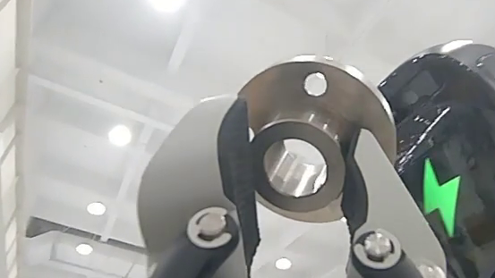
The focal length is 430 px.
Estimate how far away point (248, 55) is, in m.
6.084
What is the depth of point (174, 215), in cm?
9.8
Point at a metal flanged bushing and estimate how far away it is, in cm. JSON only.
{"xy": [310, 105], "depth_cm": 13.3}
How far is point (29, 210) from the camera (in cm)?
800.2
